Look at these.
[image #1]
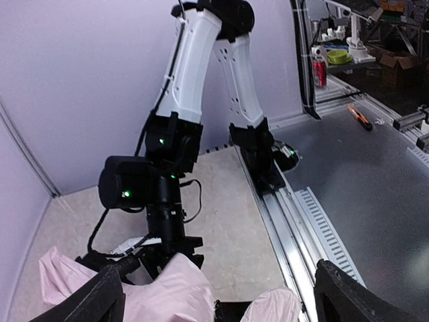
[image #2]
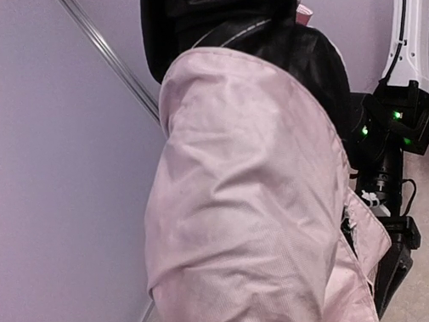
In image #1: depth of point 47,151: 0.717 m
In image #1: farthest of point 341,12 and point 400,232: point 341,12
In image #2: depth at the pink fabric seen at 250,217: 0.057 m
